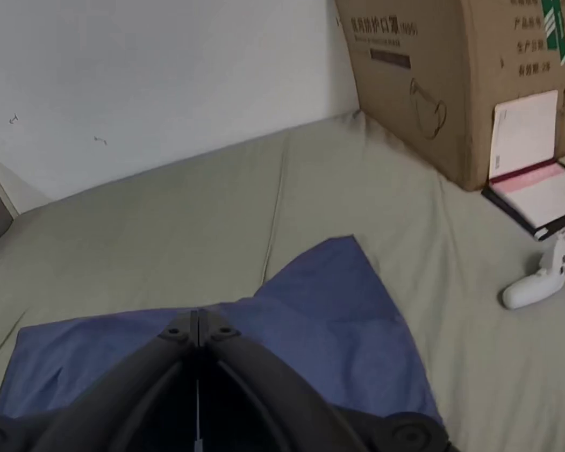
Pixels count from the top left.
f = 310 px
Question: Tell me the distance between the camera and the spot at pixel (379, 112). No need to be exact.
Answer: 859 millimetres

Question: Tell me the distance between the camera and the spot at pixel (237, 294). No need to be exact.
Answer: 450 millimetres

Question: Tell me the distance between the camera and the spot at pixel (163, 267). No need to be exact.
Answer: 534 millimetres

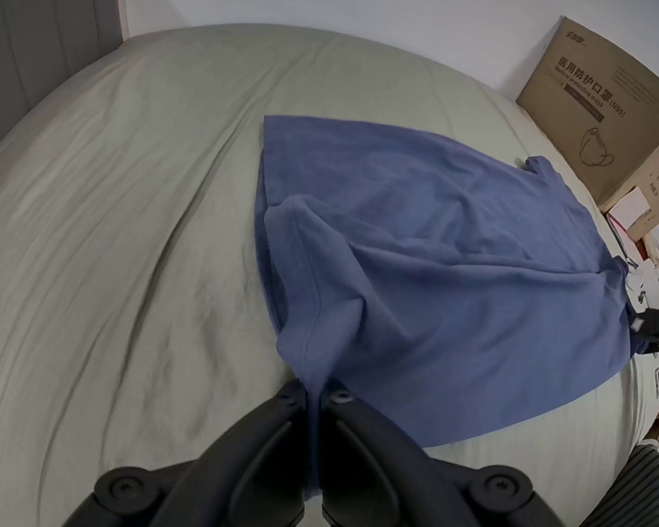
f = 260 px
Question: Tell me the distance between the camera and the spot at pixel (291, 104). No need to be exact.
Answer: 294 millimetres

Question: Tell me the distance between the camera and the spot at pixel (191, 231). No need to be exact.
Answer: 174 millimetres

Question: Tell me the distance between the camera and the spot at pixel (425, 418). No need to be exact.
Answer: 144 millimetres

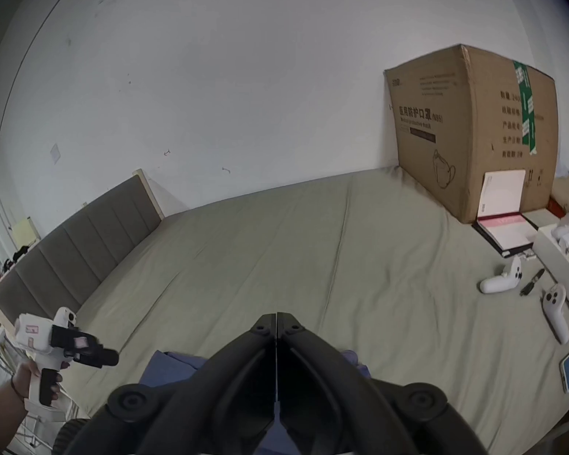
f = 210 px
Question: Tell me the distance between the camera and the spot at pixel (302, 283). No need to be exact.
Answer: 465 millimetres

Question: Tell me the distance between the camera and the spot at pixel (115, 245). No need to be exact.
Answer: 864 millimetres

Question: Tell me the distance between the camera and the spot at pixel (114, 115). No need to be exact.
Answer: 929 millimetres

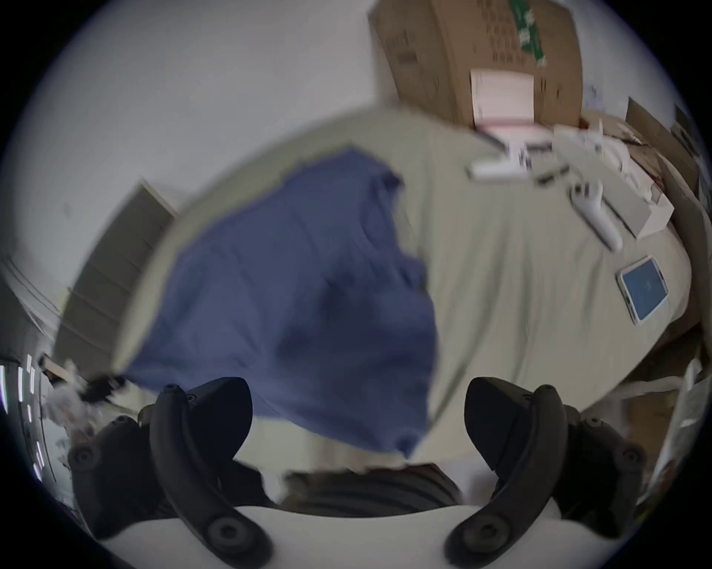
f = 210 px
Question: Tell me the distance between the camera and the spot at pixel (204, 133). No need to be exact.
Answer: 705 millimetres

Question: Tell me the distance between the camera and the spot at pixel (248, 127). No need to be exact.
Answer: 758 millimetres

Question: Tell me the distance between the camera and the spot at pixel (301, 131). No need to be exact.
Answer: 628 millimetres

